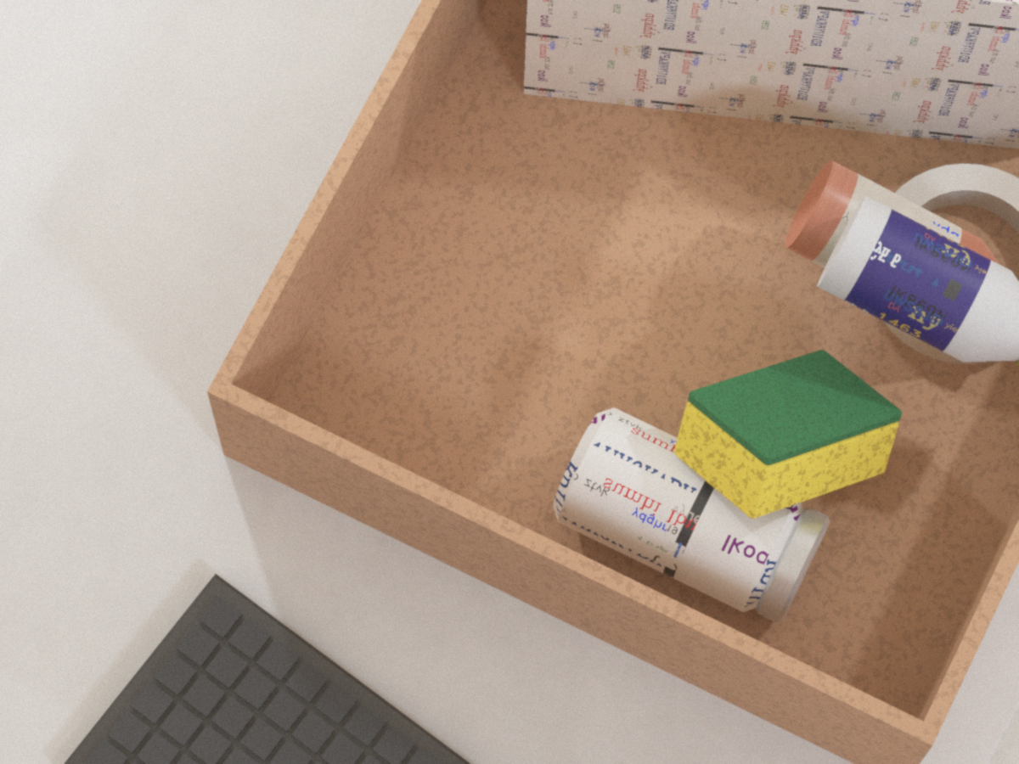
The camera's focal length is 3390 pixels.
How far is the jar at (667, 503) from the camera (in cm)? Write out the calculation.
Physical size ≈ 13.4 cm
Edge pixels: (571, 457), (806, 571)
Size in the image = √((806 − 571)² + (571 − 457)²) = 261 px
Distance from the camera = focal length × physical size ÷ size in the image = 3390 × 13.4 ÷ 261 = 174.0 cm
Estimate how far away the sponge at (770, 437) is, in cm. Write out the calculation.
Physical size ≈ 10.9 cm
Edge pixels: (689, 466), (884, 397)
Size in the image = √((884 − 689)² + (466 − 397)²) = 207 px
Distance from the camera = focal length × physical size ÷ size in the image = 3390 × 10.9 ÷ 207 = 178.5 cm
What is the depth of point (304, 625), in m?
1.790
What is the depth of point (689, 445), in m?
1.739
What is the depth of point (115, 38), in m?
1.884
